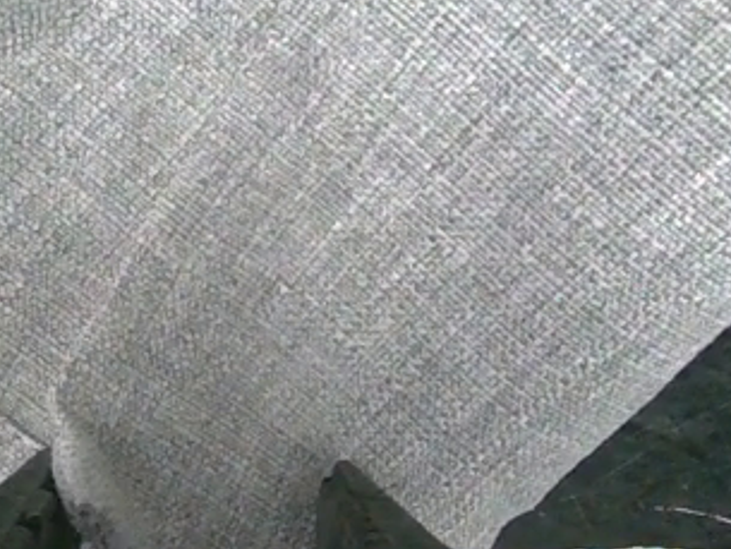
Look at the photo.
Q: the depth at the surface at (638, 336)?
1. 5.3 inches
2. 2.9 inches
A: 1.
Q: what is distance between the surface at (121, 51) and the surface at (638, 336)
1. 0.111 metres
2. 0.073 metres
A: 2.
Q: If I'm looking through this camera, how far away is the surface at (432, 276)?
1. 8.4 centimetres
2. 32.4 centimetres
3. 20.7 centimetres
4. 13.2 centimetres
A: 4.
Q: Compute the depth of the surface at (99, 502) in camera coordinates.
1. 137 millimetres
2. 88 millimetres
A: 1.
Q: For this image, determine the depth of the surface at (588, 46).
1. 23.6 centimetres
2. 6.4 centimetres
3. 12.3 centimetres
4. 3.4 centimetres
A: 3.
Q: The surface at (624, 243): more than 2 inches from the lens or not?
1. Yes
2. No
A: 1.
